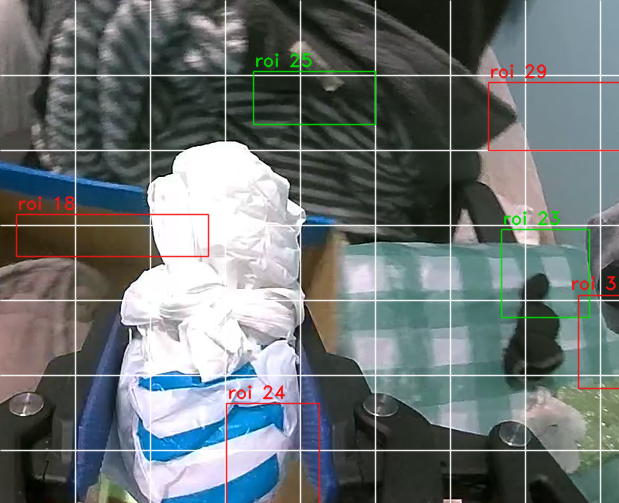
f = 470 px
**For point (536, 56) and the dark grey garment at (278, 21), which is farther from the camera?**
point (536, 56)

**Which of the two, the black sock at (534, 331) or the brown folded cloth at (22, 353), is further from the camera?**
the black sock

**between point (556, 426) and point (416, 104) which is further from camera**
point (416, 104)

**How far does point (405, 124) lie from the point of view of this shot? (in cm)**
about 48.8 cm

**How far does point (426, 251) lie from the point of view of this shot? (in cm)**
about 38.4 cm

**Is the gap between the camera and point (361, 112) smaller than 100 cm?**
yes

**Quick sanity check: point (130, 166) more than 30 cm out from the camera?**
yes

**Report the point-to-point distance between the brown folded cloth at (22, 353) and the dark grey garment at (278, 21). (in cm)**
about 35.1 cm

